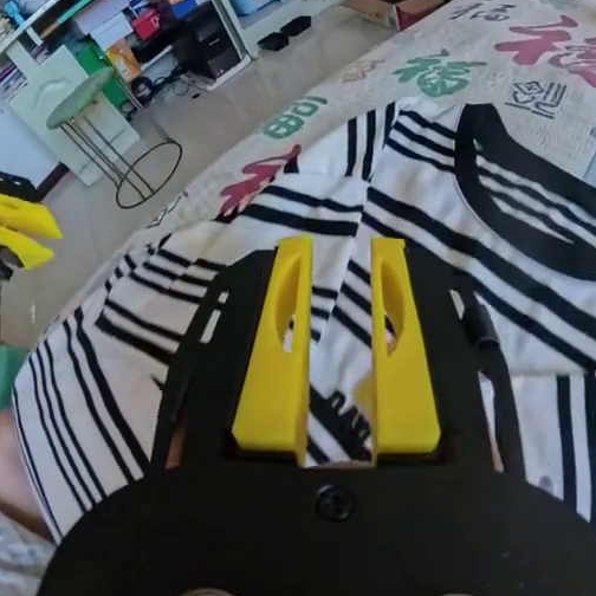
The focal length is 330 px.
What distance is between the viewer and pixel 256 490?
5.2cm

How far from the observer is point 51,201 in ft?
6.651

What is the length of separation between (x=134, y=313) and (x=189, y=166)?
1.318m

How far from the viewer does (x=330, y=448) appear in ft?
0.733

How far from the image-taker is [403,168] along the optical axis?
0.291 meters

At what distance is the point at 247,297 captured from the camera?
94 millimetres

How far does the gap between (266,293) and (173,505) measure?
5.9 centimetres

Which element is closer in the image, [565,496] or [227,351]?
[227,351]

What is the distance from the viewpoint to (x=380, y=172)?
30.1 centimetres

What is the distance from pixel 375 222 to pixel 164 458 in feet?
0.841

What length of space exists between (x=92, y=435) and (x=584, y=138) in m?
0.570

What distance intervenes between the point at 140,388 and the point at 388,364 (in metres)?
0.292

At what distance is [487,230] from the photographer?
228 millimetres

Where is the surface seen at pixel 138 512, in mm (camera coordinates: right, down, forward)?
(-28, 38, 49)

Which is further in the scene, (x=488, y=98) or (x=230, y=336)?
(x=488, y=98)

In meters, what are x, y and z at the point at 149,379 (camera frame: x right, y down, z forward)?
(-0.140, 0.079, 0.301)

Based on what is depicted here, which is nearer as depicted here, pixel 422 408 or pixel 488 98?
pixel 422 408

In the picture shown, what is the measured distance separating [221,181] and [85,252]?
146.5 centimetres

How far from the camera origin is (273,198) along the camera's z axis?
327mm

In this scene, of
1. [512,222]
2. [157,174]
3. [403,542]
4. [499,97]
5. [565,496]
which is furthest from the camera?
[157,174]

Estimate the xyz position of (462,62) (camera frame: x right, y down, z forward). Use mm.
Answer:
(226, -324, 351)

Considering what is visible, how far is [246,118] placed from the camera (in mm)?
1457

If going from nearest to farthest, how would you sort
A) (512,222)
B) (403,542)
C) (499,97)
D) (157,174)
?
(403,542), (512,222), (499,97), (157,174)
